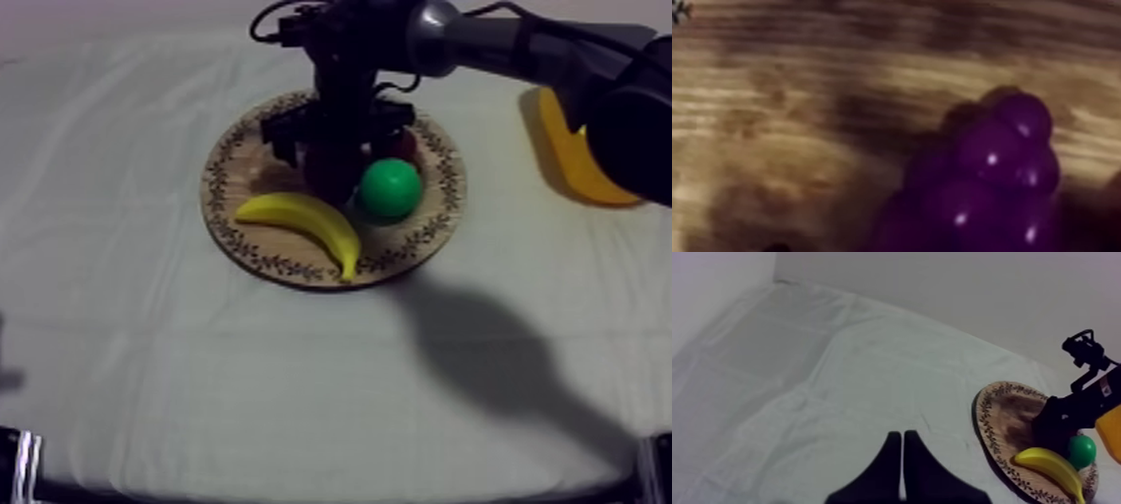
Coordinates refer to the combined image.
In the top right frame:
depth reading for the spot at pixel (785, 214):
15.9cm
estimated depth of the spot at pixel (778, 166):
15.8cm
measured depth of the spot at pixel (676, 88):
16.0cm
depth reading for the spot at pixel (733, 121):
15.9cm
the spot at pixel (966, 63) depth:
14.9cm
real distance the spot at pixel (966, 63) to the spot at pixel (966, 37):
0.8cm
measured distance the spot at pixel (733, 121) to the spot at pixel (933, 79):
7.0cm
the spot at pixel (778, 166) / the spot at pixel (785, 214) distance:
1.6cm
